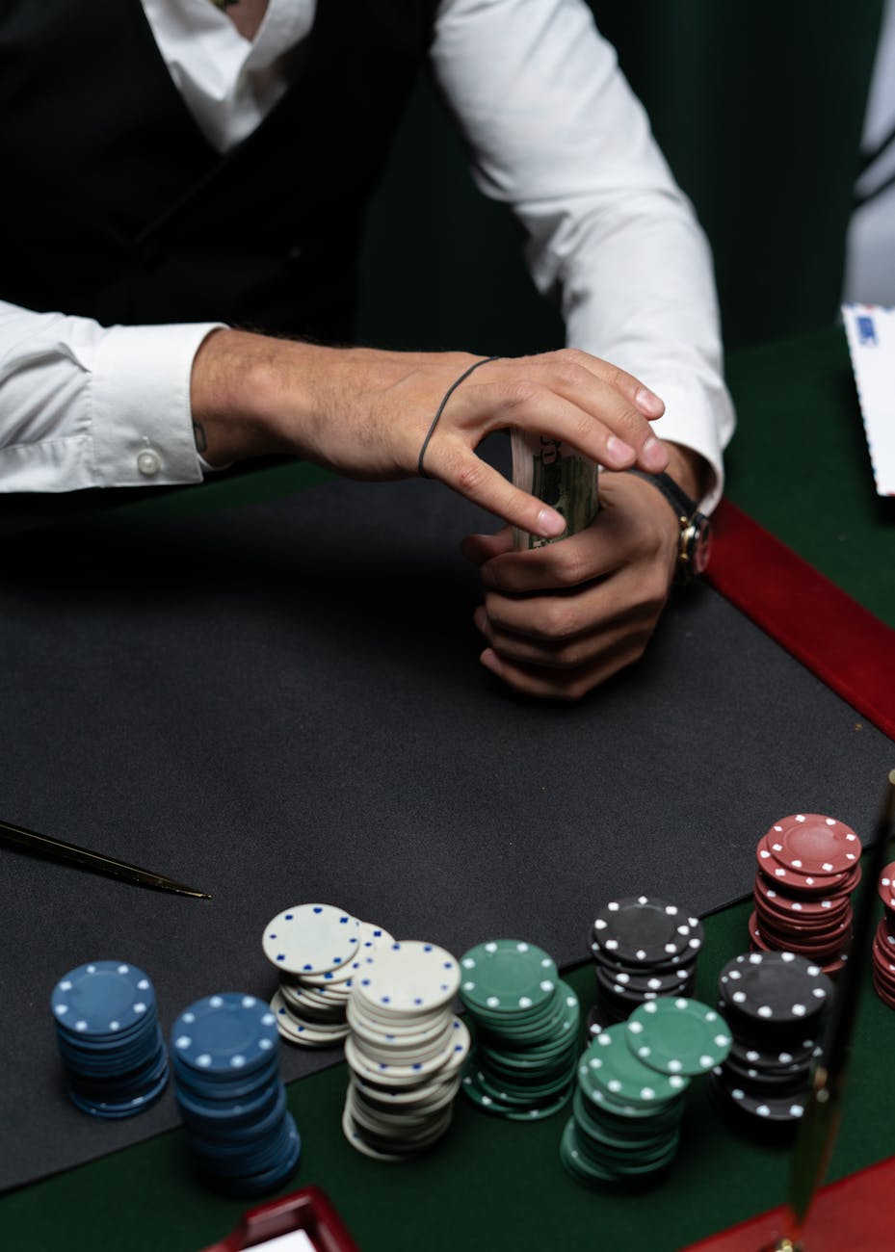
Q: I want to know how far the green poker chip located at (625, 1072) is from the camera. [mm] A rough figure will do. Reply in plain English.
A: The green poker chip located at (625, 1072) sits about 755 mm away.
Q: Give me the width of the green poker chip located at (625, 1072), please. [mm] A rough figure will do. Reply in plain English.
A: Around 37 mm, I'd say.
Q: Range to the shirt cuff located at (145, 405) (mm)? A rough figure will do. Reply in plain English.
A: That's 1079 mm.
